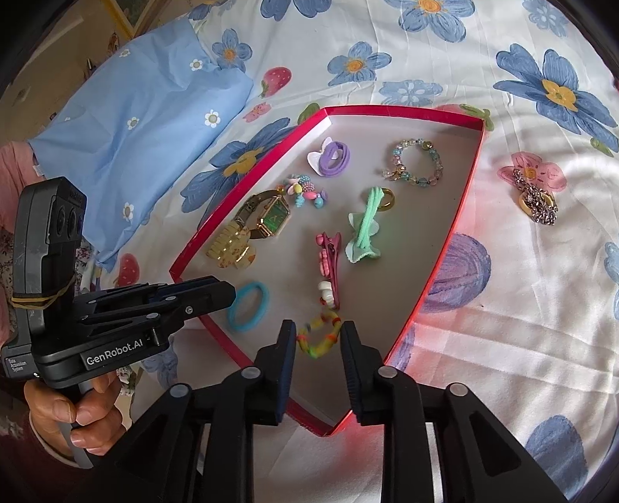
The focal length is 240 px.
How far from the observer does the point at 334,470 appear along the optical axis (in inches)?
3.39

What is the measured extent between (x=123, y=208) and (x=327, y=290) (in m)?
0.568

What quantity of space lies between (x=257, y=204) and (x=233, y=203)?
2.8 centimetres

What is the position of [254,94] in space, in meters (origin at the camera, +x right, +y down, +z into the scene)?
(-0.161, -0.462, 0.580)

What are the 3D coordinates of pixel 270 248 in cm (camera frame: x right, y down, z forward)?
(-3.4, -0.3, 20.9)

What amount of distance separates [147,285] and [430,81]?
49.8cm

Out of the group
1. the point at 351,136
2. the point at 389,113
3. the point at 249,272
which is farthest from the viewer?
the point at 351,136

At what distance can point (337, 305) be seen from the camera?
14.8 cm

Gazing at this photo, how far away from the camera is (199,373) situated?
15.4 cm

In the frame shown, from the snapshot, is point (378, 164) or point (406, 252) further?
point (378, 164)

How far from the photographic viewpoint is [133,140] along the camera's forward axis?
489mm

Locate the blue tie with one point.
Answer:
(248, 305)

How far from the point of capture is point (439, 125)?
0.204 metres

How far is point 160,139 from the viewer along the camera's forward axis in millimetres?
472

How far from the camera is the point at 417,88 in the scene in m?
0.311

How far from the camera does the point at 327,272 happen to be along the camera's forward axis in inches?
6.02

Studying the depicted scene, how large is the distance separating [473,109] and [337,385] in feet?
1.206

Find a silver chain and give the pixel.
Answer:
(538, 200)
